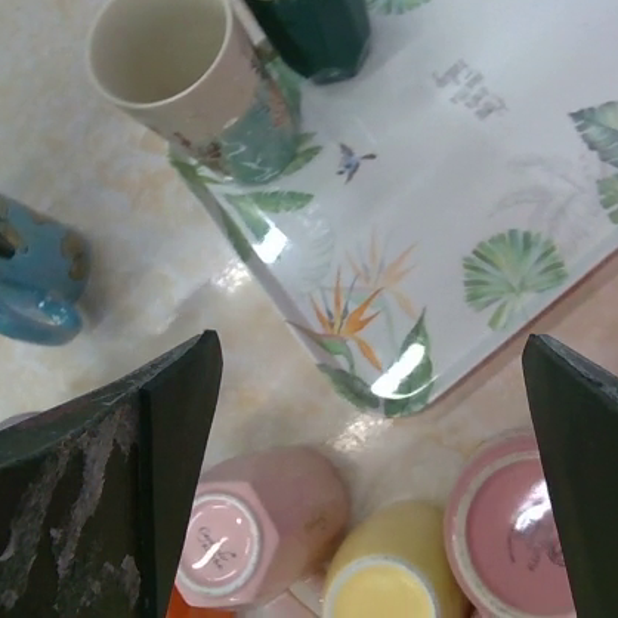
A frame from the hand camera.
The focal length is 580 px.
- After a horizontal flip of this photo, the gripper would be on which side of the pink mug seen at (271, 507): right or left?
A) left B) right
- A
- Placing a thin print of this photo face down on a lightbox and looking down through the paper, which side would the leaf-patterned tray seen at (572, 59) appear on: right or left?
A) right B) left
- B
